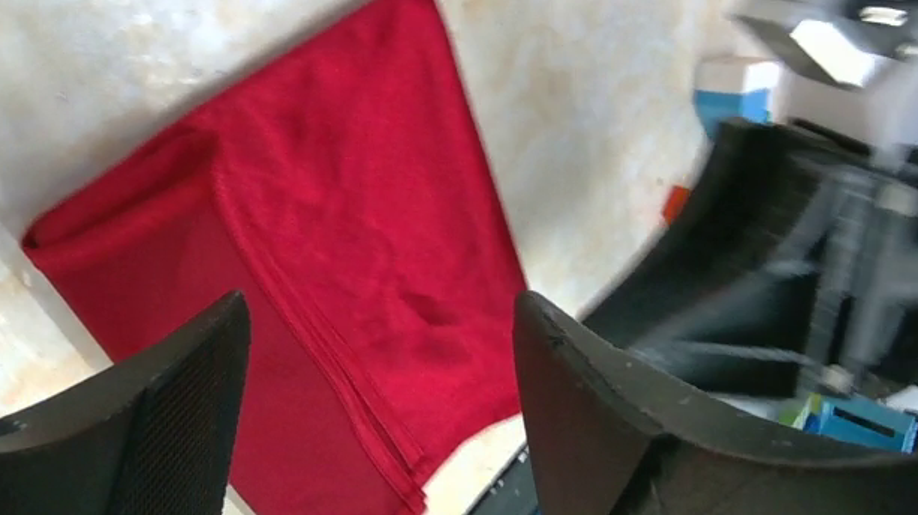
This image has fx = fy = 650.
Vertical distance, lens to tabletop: 0.20 metres
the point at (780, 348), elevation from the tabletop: 0.14 metres
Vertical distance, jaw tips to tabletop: 0.10 metres
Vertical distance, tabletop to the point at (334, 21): 0.00 metres
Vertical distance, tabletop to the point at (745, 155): 0.10 metres
